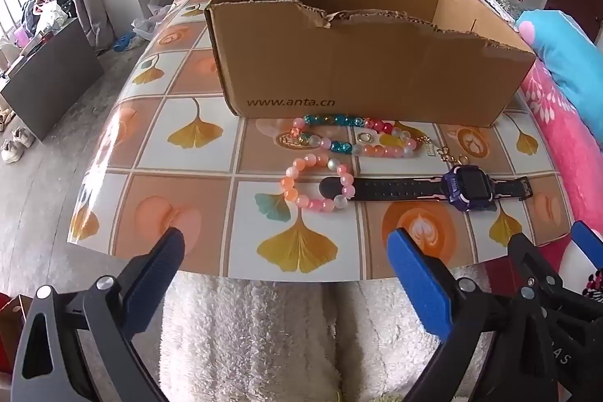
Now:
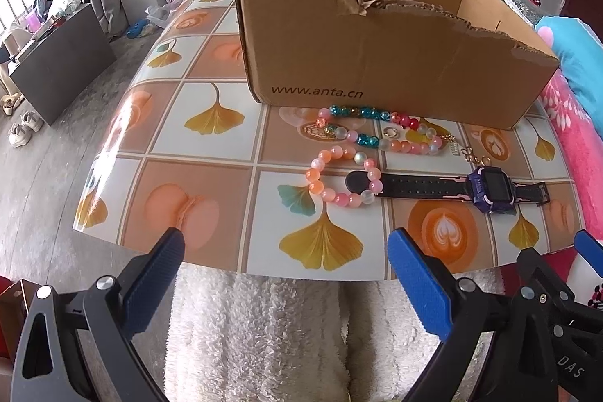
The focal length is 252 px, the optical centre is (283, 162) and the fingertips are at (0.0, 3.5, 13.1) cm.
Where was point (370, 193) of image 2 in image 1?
[342, 198]
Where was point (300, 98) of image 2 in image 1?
[274, 109]
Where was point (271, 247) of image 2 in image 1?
[250, 252]
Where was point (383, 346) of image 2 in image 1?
[369, 345]
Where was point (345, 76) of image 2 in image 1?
[316, 86]
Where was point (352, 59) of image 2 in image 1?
[321, 70]
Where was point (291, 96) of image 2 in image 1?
[266, 108]
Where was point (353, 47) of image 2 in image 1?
[321, 59]
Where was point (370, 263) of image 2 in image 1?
[345, 264]
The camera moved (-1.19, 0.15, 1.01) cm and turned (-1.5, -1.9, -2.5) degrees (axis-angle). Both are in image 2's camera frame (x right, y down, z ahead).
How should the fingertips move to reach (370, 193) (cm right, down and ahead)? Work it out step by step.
Same point in image 1: (342, 198)
Lens distortion: too large to triangulate
Depth ≈ 16.4 cm
Right of the camera ≈ 5.9 cm
Down from the camera ≈ 2.1 cm
From the fingertips = (right, down, depth) - fingertips = (5.9, 2.1, 16.4) - (0.0, 3.5, 13.1) = (5.9, -1.4, 3.3) cm
Would the fingertips close on that exact spot? no
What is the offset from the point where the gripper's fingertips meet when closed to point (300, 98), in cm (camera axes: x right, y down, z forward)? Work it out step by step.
Same point in image 1: (274, 109)
Lens distortion: small
Corrected for the turn = (274, 109) rotated by (1.5, 1.9, 2.5) degrees = (285, 102)
Parallax in x = 285 - 300 = -15 px
Pixels from centre = 285 - 283 = 2 px
Depth = (focal length · move right - pixels from centre · move ahead) / parallax = (252 · (-1.19) - 2 · 1.01) / (-15) = (-299.88 - 2.02) / (-15) = -301.9 / (-15) = 20.1 cm
Right of the camera = (x - centre x) · depth / focal length = (300 - 283) · 20.1 / 252 = 1.4 cm
Down from the camera = (y - centre y) · depth / focal length = (98 - 162) · 20.1 / 252 = -5.1 cm
From the fingertips = (right, down, depth) - fingertips = (1.4, -5.1, 20.1) - (0.0, 3.5, 13.1) = (1.4, -8.6, 7.0) cm
Would the fingertips close on that exact spot? no
